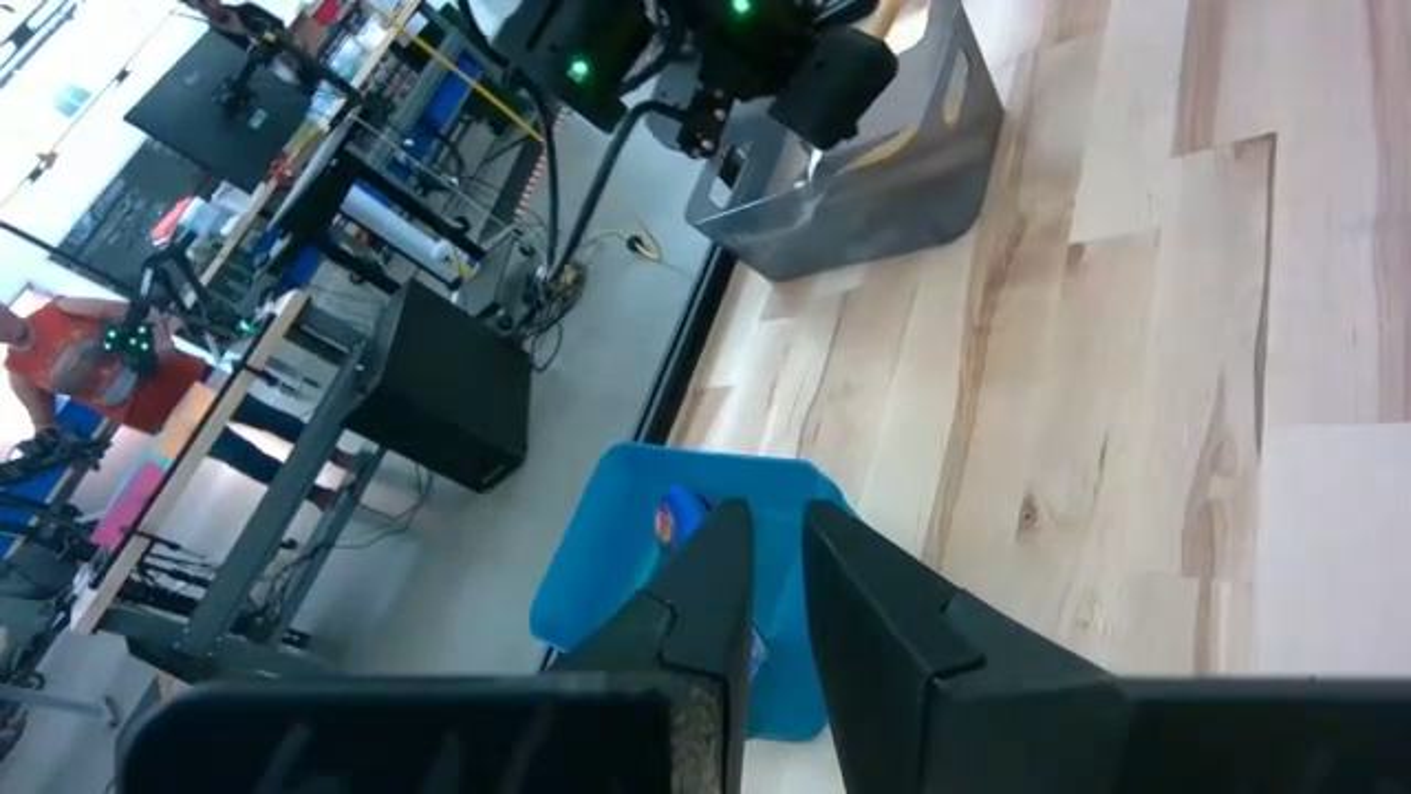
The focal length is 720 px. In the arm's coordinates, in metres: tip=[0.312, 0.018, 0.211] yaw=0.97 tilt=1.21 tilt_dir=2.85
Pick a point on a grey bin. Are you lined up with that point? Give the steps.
Grey bin: pixel (885, 208)
Where the gripper would land, going straight down: below the picture
Offset right in the picture ≈ -0.017 m
Offset up in the picture ≈ 0.331 m
Picture right, in the arm's axes = (cos(yaw), sin(yaw)) = (cos(0.97), sin(0.97)) = (0.565, 0.825)
Picture up, in the arm's axes = (-sin(yaw), cos(yaw)) = (-0.825, 0.565)
Move = offset right × picture right + offset up × picture up = -0.017 × (0.565, 0.825) + 0.331 × (-0.825, 0.565) = (-0.283, 0.173) m
New position = tip + move = (0.312, 0.018) + (-0.283, 0.173) = (0.029, 0.191) m
Distance to move = √((-0.283)² + 0.173²) = 0.332 m
Lined up (within 0.02 m)? 0.332 ≥ 0.02, so no
